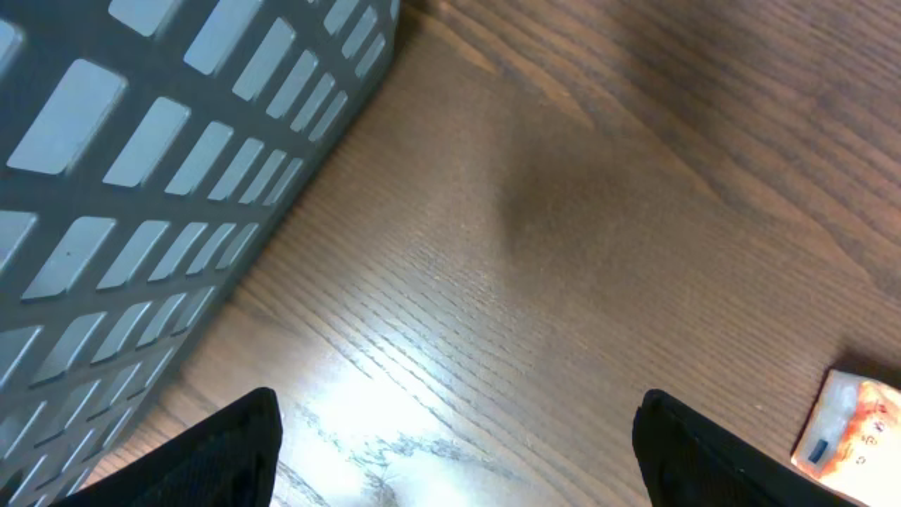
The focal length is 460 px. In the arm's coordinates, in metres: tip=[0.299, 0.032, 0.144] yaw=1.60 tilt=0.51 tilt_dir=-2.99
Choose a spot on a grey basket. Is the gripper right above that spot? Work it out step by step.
Grey basket: at (183, 100)
Where the gripper would land: (470, 328)
Offset right in the picture ≈ -0.072 m
Offset up in the picture ≈ 0.074 m
Picture right, in the arm's axes = (cos(yaw), sin(yaw)) = (cos(1.60), sin(1.60)) = (-0.029, 1.000)
Picture up, in the arm's axes = (-sin(yaw), cos(yaw)) = (-1.000, -0.029)
Move = offset right × picture right + offset up × picture up = -0.072 × (-0.029, 1.000) + 0.074 × (-1.000, -0.029) = (-0.072, -0.074) m
Target = tip + move = (0.299, 0.032) + (-0.072, -0.074) = (0.227, -0.042) m
Distance to move = √((-0.072)² + (-0.074)²) = 0.103 m
Lined up (within 0.02 m)? 0.103 ≥ 0.02, so no
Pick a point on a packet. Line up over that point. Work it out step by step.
Packet: at (846, 455)
Where the gripper would land: (470, 328)
Offset right in the picture ≈ 0.181 m
Offset up in the picture ≈ -0.055 m
Picture right, in the arm's axes = (cos(yaw), sin(yaw)) = (cos(1.60), sin(1.60)) = (-0.029, 1.000)
Picture up, in the arm's axes = (-sin(yaw), cos(yaw)) = (-1.000, -0.029)
Move = offset right × picture right + offset up × picture up = 0.181 × (-0.029, 1.000) + (-0.055) × (-1.000, -0.029) = (0.050, 0.183) m
Target = tip + move = (0.299, 0.032) + (0.050, 0.183) = (0.349, 0.215) m
Distance to move = √(0.050² + 0.183²) = 0.190 m
Lined up before the move (within 0.02 m)? 0.190 ≥ 0.02, so no
